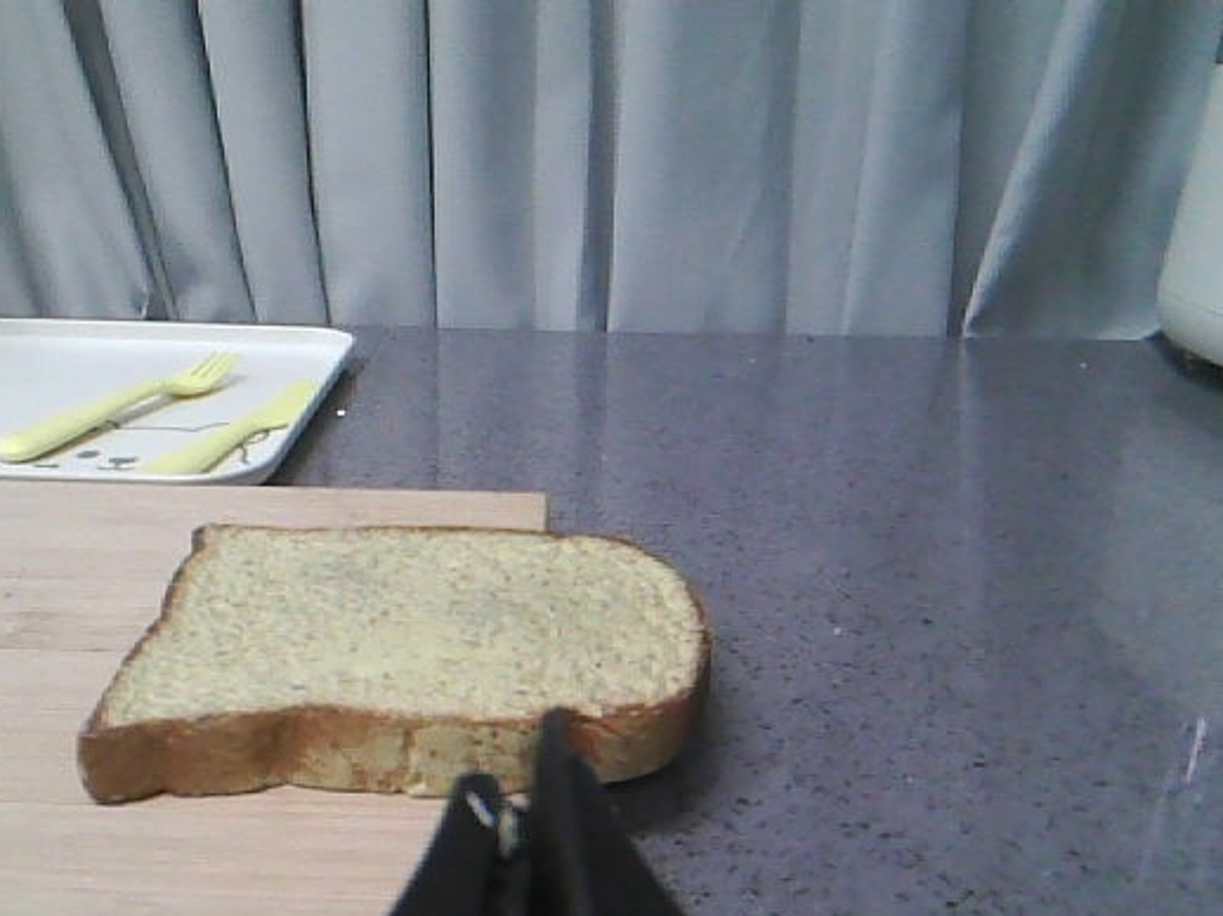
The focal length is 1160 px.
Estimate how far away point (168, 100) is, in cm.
71.7
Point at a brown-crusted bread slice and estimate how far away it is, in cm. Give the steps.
Position in the image: (348, 659)
Opposite edges: (121, 664), (707, 651)
Size in the image = √((707 − 121)² + (664 − 651)²) = 586 px
True size ≈ 14.1 cm
Distance = focal length × true size / size in the image = 1160 × 14.1 / 586 = 27.9 cm
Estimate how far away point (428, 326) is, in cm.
76.9
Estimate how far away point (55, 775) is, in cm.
26.4
